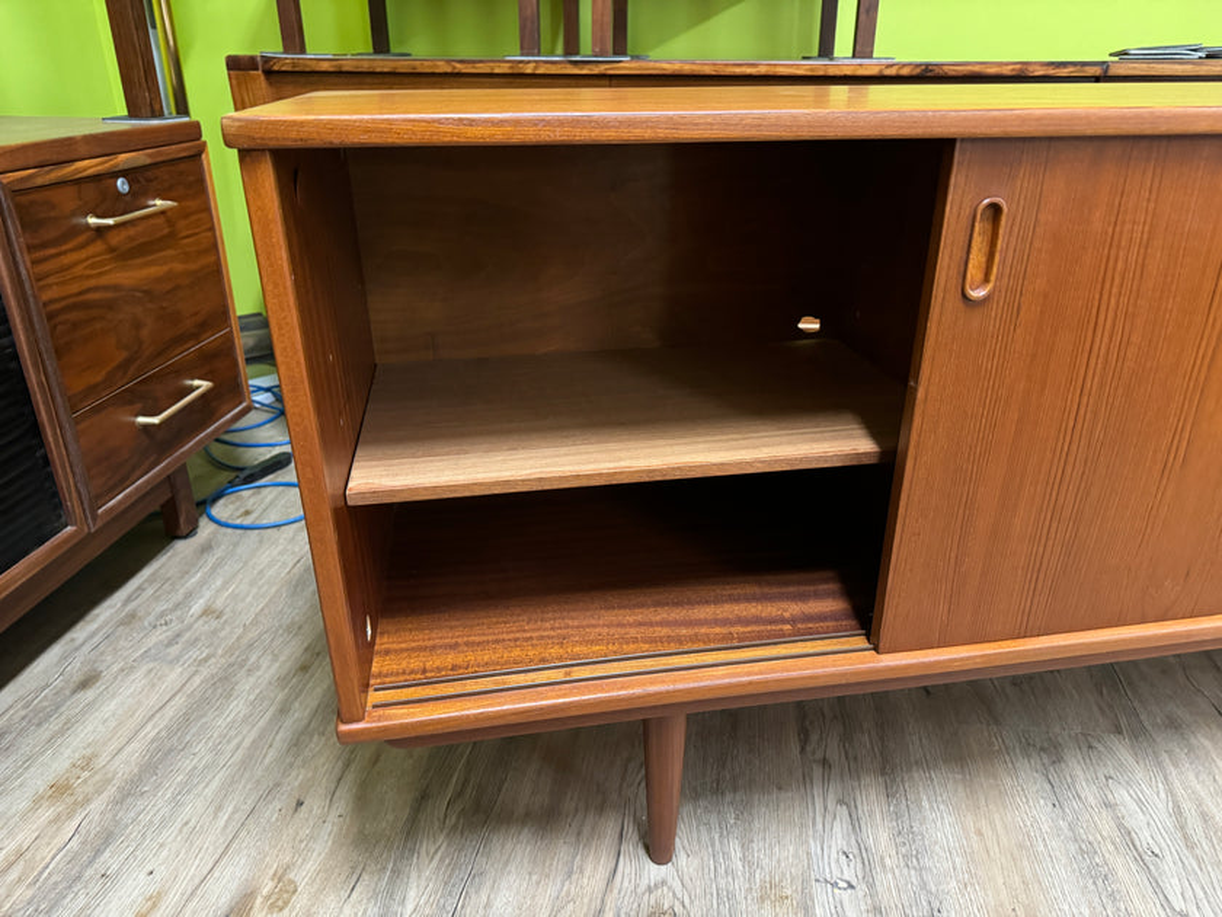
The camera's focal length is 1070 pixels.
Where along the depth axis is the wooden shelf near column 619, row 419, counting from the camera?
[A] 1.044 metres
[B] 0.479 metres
A

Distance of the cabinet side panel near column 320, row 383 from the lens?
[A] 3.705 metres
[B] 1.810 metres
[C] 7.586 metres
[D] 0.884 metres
D

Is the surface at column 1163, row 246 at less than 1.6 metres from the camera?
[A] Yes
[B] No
A

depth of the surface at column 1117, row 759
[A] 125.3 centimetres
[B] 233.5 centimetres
A

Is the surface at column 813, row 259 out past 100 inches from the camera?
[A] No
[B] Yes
A

